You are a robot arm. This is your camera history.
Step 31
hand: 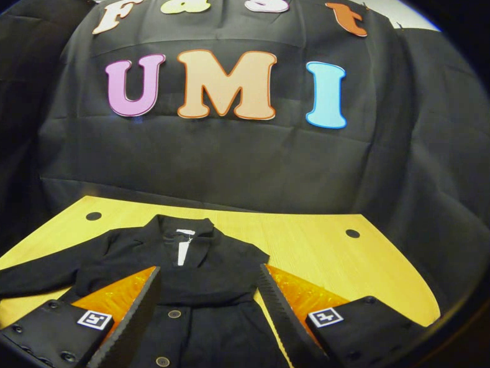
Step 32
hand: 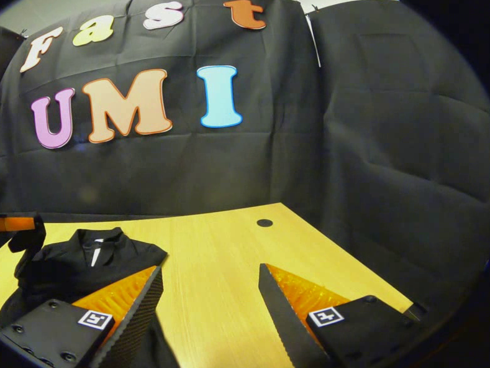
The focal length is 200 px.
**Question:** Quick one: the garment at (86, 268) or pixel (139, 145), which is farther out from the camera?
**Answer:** pixel (139, 145)

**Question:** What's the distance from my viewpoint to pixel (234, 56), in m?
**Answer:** 0.716

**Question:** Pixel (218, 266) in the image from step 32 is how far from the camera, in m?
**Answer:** 0.440

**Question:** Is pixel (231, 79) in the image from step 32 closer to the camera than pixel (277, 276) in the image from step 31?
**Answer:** no

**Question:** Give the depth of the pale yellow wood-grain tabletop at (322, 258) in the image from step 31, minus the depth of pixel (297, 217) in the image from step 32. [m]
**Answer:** -0.261

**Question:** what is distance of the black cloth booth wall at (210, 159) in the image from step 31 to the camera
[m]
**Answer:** 0.765

